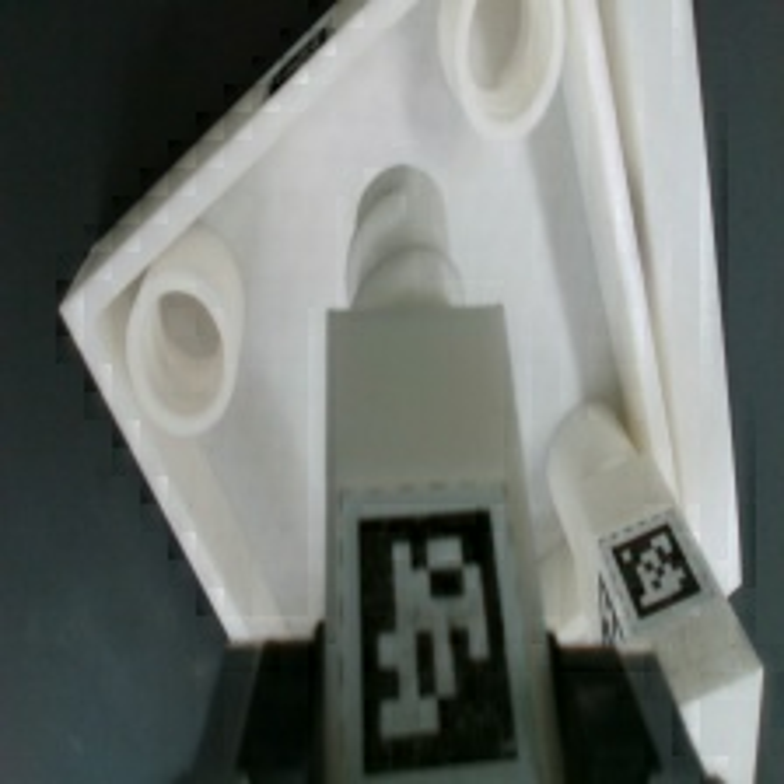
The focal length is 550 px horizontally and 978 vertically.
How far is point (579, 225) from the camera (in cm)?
21.2
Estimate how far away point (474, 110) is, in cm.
17.1
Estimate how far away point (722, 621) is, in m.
0.164
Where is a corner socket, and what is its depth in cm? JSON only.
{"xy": [176, 334], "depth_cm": 19.7}
